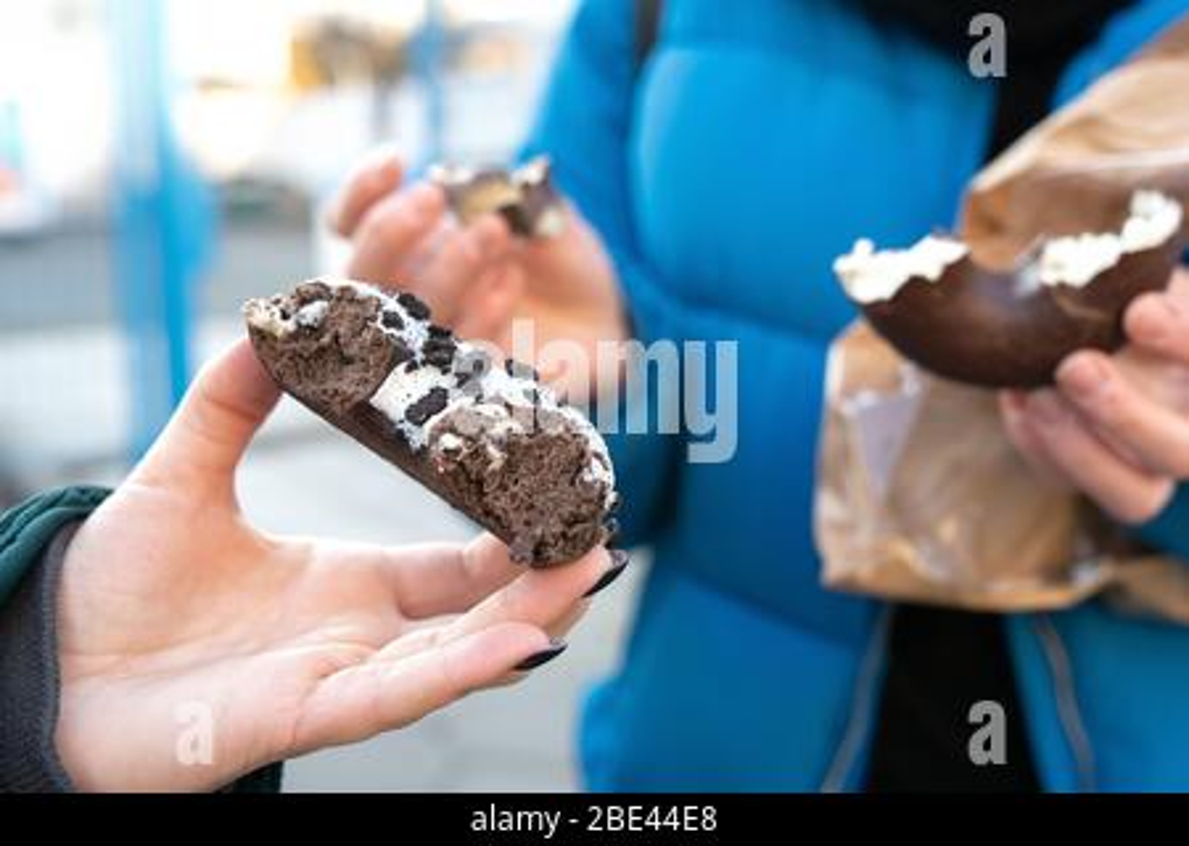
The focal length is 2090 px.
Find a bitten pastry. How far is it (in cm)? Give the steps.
Pixel: (442, 413)
Opposite edges: (252, 300), (609, 524)
Apparent span = √((609 − 252)² + (524 − 300)²) = 421 px
Physical span ≈ 9.0 cm
Depth = focal length × physical span / apparent span = 2090 × 9.0 / 421 = 44.7 cm
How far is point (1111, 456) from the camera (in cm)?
53.3
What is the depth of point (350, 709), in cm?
41.9
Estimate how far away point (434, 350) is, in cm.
45.1
